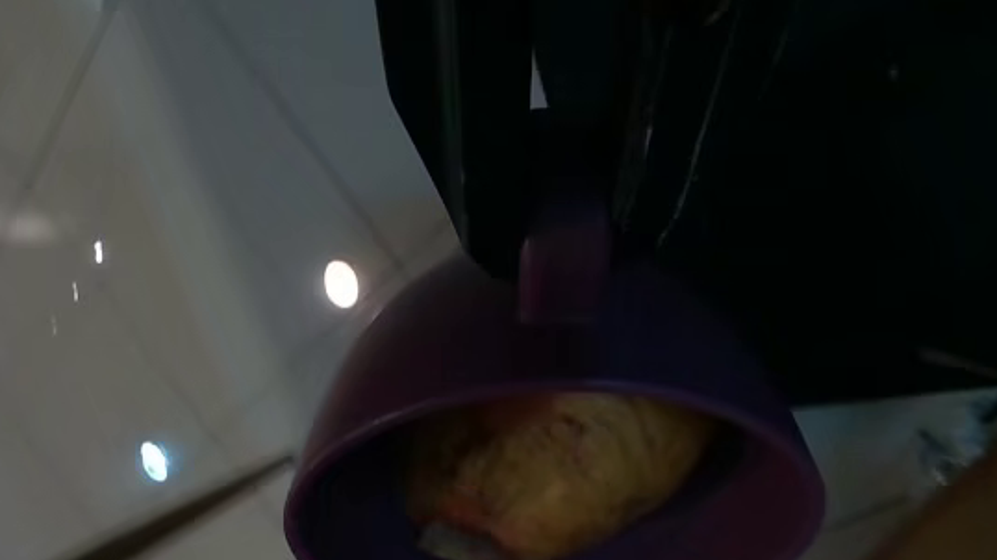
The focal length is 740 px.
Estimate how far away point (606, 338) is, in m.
0.11
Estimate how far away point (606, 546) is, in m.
0.20
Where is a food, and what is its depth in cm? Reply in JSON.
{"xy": [547, 471], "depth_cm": 14.6}
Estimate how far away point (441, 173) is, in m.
0.07
